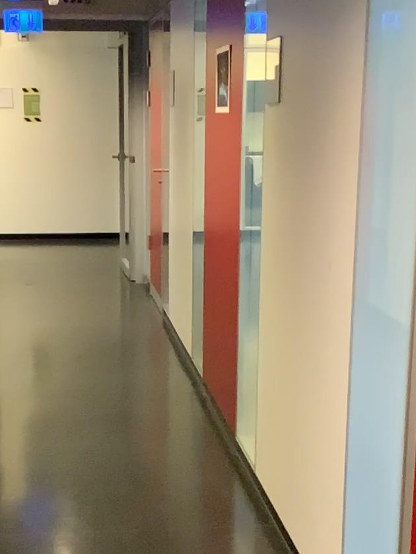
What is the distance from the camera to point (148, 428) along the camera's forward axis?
4.93 metres

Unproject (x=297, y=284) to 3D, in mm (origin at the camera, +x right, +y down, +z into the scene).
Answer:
(280, 26, 3353)

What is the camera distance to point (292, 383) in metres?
3.45

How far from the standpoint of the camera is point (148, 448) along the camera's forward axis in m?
4.65

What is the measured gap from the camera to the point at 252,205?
4.44 metres

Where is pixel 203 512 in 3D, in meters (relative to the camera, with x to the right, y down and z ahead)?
(-0.02, 0.87, 3.86)

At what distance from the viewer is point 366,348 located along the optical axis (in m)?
2.66

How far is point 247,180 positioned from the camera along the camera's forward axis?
449 cm

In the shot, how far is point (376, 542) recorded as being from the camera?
99.4 inches

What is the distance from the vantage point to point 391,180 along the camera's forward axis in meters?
2.46

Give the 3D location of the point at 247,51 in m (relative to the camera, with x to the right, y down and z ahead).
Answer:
(0.16, -0.89, 4.31)

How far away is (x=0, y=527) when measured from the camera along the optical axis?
145 inches
